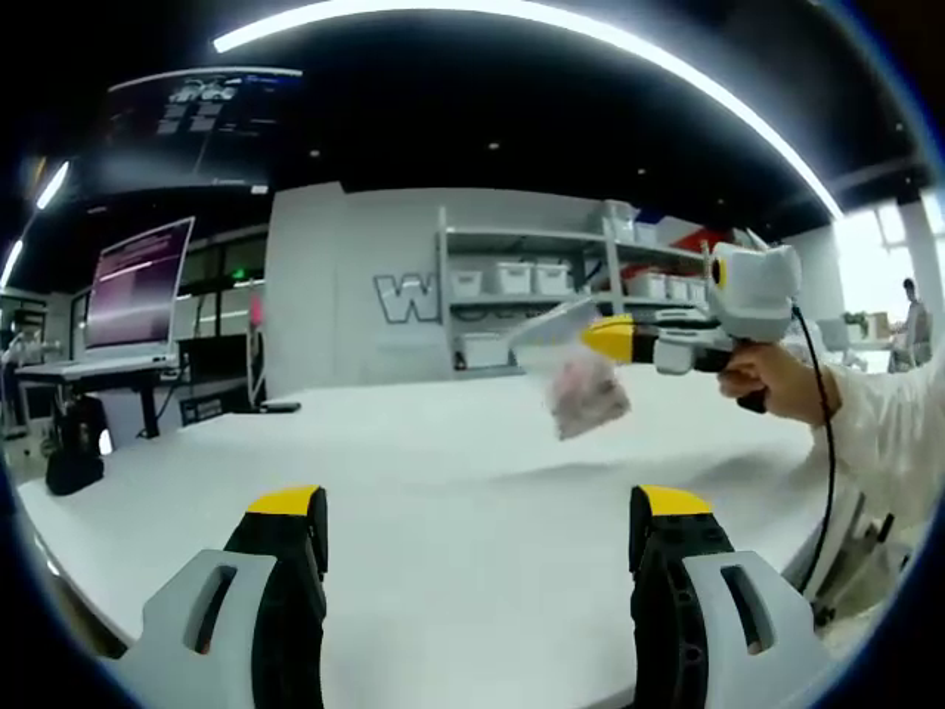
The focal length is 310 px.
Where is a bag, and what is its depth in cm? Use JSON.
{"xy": [585, 395], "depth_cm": 26.9}
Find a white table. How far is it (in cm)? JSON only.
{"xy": [443, 445], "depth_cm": 38.1}
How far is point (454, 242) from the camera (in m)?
2.64
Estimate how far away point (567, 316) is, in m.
0.28
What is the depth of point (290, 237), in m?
2.49
